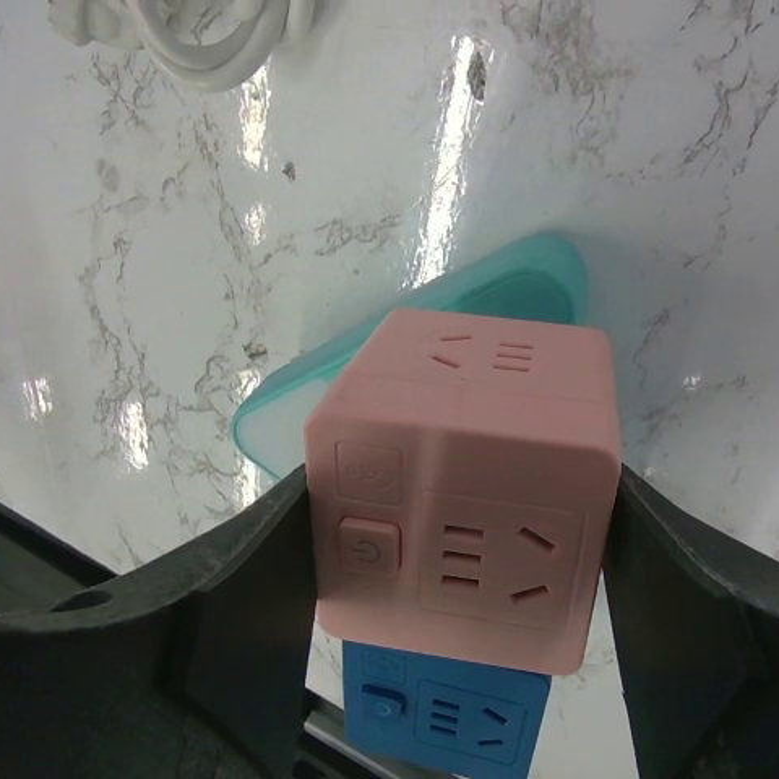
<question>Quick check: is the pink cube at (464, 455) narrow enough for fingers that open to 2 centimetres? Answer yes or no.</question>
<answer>No.</answer>
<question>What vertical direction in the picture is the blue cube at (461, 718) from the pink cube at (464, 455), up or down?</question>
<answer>Down.</answer>
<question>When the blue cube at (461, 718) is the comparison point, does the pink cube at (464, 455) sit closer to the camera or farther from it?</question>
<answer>Closer.</answer>
